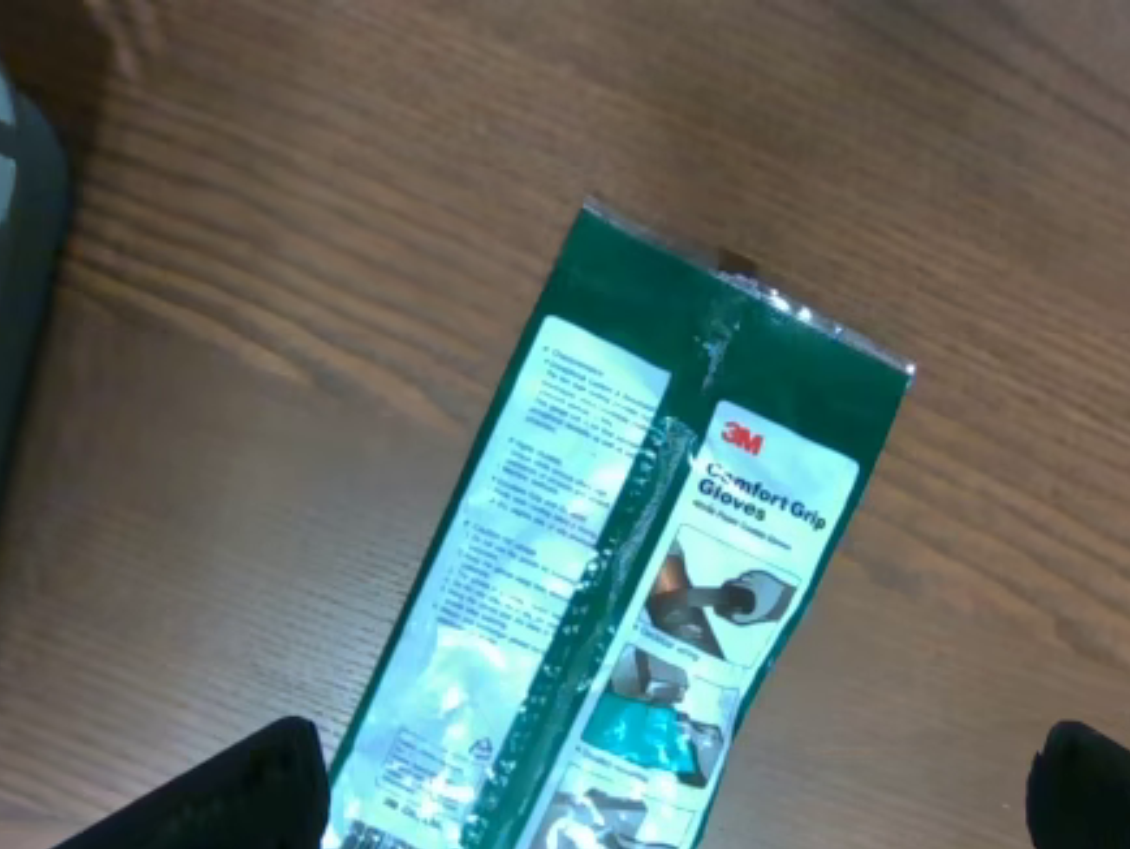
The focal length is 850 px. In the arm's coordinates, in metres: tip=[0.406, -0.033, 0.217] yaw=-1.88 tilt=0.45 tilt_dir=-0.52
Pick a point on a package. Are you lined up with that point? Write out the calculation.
Package: at (686, 425)
Going straight down, the gripper lands at: (611, 551)
Error right in the image ≈ 0.026 m
Error up in the image ≈ 0.045 m
Image right, in the arm's axes = (cos(yaw), sin(yaw)) = (cos(-1.88), sin(-1.88)) = (-0.304, -0.953)
Image up, in the arm's axes = (-sin(yaw), cos(yaw)) = (0.953, -0.304)
Move = error right * image right + error up * image up = 0.026 * (-0.304, -0.953) + 0.045 * (0.953, -0.304) = (0.035, -0.038) m
Goal = tip + move = (0.406, -0.033) + (0.035, -0.038) = (0.441, -0.071) m
Length of the move = sqrt(0.035^2 + (-0.038)^2) = 0.052 m
Lined up (within 0.02 m)? 0.052 >= 0.02, so no
